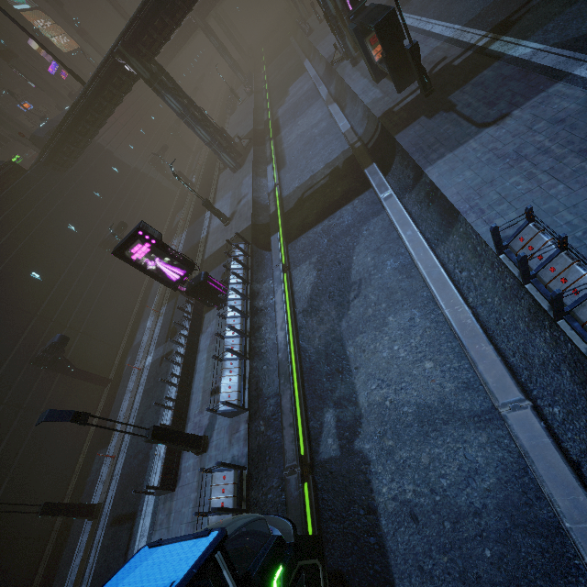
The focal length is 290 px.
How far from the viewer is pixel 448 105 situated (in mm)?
13570

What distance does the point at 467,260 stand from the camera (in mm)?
9945

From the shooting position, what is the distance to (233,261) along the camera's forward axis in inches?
694

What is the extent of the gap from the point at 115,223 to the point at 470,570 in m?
34.6

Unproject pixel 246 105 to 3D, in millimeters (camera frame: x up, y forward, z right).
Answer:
(27160, 42500, -6840)

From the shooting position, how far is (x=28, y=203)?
77.4 ft

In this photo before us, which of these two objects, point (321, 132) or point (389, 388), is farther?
point (321, 132)

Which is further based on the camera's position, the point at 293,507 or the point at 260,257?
the point at 260,257

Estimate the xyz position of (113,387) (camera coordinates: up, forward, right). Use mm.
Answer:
(-6667, 20812, -12780)

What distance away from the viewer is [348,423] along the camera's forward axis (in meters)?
9.94

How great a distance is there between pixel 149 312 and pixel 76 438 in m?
9.58

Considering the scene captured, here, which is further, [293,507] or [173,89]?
[173,89]

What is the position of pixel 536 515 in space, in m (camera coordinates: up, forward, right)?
(-4.77, 6.32, 5.23)

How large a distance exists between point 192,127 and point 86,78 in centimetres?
3476

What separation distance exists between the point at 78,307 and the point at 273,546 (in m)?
23.6

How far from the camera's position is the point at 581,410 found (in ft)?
21.2

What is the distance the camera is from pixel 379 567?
7508 millimetres

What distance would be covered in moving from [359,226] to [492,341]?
8.32 metres

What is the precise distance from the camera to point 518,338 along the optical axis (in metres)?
7.95

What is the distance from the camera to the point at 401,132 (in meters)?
14.9

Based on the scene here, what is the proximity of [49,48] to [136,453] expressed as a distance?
56.2 metres

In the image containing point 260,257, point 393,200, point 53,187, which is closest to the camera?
point 393,200

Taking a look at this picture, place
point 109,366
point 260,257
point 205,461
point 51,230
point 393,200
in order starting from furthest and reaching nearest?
point 51,230, point 109,366, point 260,257, point 393,200, point 205,461
